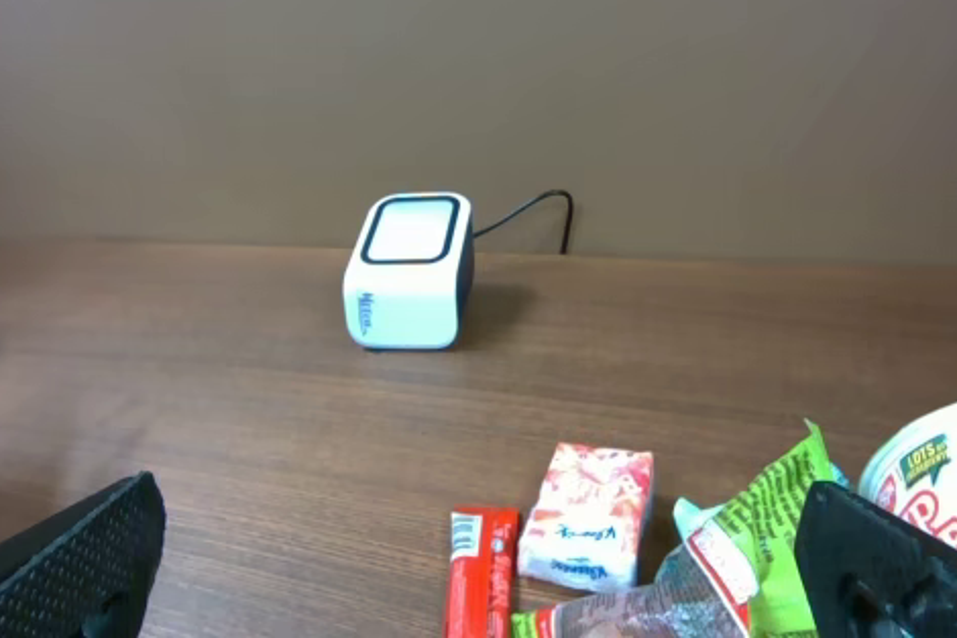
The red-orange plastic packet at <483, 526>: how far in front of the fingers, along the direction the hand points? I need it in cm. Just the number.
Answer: 17.2
